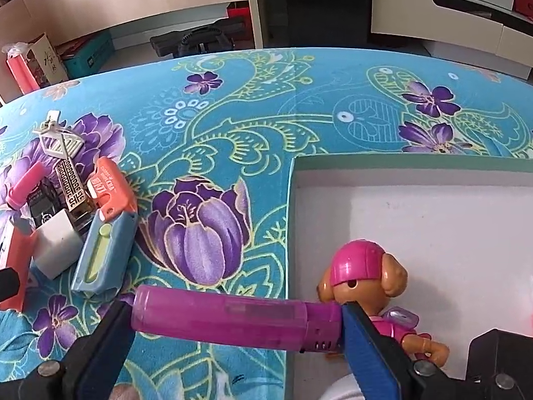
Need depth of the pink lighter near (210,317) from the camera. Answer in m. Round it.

It's roughly 0.11 m from the lens.

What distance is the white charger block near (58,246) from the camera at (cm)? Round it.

Looks like 21 cm.

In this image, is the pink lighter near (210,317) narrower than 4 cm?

Yes

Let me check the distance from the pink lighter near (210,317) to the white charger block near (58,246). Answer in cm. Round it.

Just about 16 cm.

